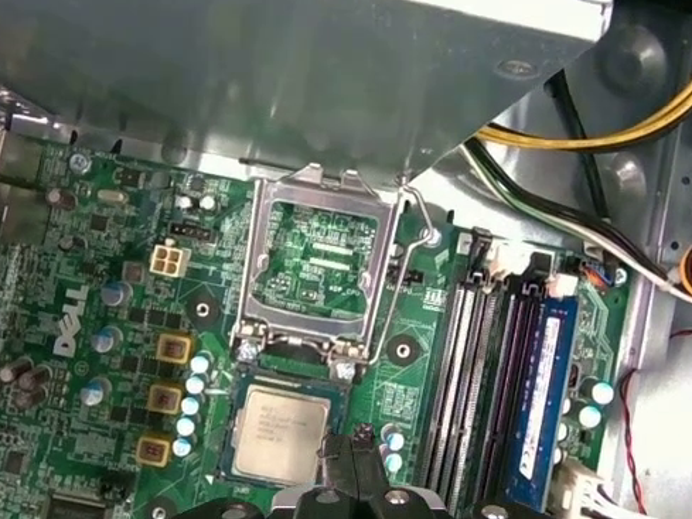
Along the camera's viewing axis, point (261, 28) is 8.6 centimetres out.
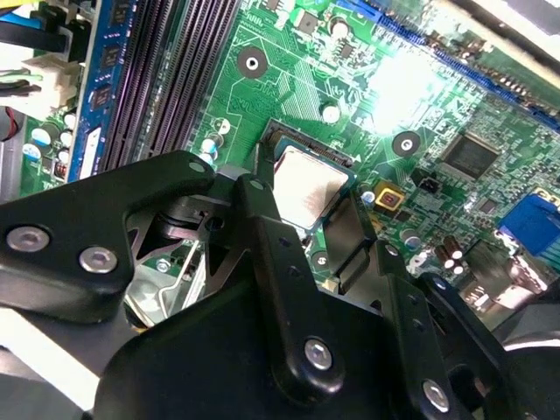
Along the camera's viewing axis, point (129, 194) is 8.3 centimetres out.
